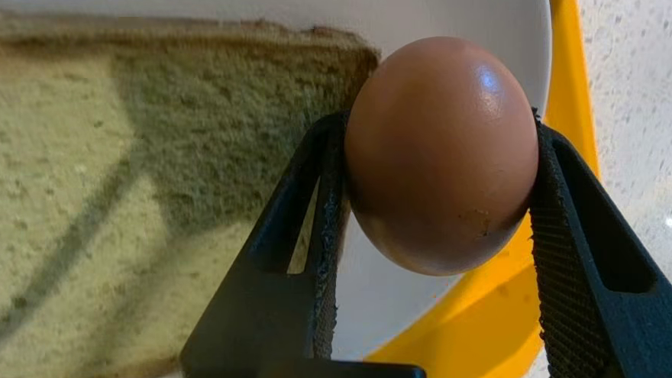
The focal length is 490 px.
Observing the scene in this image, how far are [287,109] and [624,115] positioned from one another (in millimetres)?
165

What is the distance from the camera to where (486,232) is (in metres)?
0.10

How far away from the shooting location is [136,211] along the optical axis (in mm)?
116

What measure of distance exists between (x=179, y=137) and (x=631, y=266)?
94mm

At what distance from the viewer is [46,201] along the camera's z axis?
0.353ft

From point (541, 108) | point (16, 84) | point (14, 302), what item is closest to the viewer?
point (16, 84)

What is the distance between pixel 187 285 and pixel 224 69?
0.197ft

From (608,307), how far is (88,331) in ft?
0.39

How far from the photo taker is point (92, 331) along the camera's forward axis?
13.2 cm

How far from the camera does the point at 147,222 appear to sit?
4.69 inches

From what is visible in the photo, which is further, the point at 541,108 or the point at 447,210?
the point at 541,108

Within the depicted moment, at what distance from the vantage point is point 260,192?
4.97 inches

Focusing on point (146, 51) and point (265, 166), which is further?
point (265, 166)

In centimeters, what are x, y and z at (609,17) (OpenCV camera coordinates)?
(10.2, -6.4, 16.9)

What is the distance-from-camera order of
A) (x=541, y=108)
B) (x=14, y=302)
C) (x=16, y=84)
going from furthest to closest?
(x=541, y=108) → (x=14, y=302) → (x=16, y=84)

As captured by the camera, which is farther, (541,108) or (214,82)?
(541,108)

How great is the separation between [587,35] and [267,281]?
155 mm

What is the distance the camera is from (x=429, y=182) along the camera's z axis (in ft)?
0.31

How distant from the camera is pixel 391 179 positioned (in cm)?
9.8

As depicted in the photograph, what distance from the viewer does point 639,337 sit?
0.07 meters

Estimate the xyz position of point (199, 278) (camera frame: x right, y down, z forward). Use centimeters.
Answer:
(-3.5, 2.3, 13.5)

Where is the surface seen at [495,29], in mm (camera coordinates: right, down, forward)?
(43, -44, 128)

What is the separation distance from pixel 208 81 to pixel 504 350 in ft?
0.62
